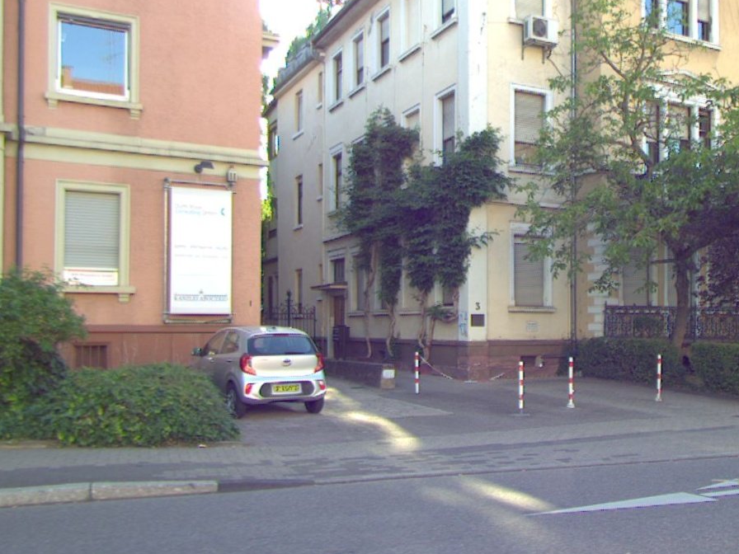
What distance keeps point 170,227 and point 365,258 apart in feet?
33.2

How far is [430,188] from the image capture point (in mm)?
21121

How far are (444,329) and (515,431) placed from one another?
33.5 feet

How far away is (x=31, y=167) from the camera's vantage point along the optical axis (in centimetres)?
1714

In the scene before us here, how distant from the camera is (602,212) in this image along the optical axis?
17.1 m

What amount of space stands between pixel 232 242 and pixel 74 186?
10.8 ft

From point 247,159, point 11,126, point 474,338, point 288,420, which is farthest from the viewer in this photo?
point 474,338

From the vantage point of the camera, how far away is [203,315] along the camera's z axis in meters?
18.2

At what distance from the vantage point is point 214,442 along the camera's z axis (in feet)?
35.8

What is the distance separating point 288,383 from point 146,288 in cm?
518

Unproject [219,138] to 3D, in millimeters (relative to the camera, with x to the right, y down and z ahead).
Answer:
(-3208, -2928, 18594)

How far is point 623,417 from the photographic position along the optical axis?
1275 cm

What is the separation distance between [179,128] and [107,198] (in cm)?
207

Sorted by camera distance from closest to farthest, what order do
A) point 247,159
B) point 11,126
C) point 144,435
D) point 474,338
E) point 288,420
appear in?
point 144,435 < point 288,420 < point 11,126 < point 247,159 < point 474,338

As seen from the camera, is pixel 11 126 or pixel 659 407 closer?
pixel 659 407

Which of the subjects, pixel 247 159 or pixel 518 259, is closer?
pixel 247 159

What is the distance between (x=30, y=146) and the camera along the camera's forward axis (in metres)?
17.2

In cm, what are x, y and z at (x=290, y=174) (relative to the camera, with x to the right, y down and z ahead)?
(-320, -417, 3530)

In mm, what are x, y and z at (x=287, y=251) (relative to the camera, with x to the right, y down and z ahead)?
(-3373, -1044, 35480)

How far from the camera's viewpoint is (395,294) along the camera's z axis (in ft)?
81.7

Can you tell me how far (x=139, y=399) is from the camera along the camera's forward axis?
1110cm

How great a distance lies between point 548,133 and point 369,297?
10.5 meters

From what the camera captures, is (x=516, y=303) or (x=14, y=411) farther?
(x=516, y=303)
